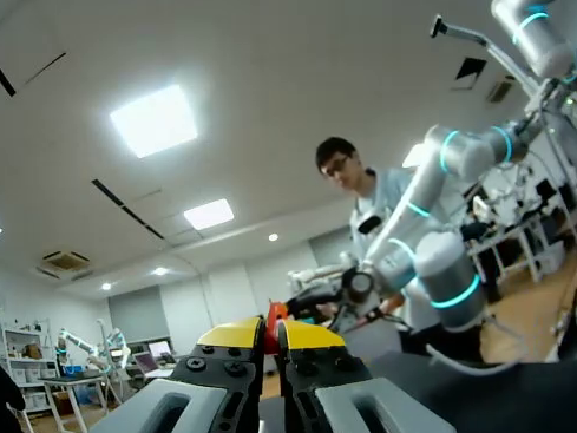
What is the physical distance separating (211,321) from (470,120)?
6603mm

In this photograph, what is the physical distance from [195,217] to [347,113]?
92.77 inches

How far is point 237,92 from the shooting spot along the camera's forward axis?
1825 millimetres

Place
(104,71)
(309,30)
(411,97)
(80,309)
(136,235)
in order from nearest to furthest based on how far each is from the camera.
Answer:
(104,71)
(309,30)
(411,97)
(136,235)
(80,309)

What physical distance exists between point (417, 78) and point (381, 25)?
3.246 ft

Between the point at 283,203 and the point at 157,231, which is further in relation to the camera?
the point at 283,203

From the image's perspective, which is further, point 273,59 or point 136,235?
point 136,235

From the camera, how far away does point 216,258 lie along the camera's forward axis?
187.97 inches

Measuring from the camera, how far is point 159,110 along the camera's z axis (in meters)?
1.58

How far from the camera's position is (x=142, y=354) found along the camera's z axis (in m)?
1.93

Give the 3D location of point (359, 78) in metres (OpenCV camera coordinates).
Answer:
(0.701, -1.327, 2.089)

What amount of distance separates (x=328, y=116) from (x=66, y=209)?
310.3cm

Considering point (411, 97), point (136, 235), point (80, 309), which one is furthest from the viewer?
point (80, 309)

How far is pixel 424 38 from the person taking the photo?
1732mm

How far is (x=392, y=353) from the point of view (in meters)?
0.69

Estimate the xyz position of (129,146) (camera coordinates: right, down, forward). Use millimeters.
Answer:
(-1372, -603, 1790)

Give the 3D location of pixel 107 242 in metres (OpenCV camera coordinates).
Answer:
(-2.595, 0.390, 2.921)

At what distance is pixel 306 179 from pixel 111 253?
3257 millimetres

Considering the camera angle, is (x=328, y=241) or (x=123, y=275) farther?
(x=328, y=241)

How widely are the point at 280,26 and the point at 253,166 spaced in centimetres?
164.9

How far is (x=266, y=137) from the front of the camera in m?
2.45

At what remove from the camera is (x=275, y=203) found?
12.476 feet

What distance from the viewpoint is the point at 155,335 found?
468.7 centimetres
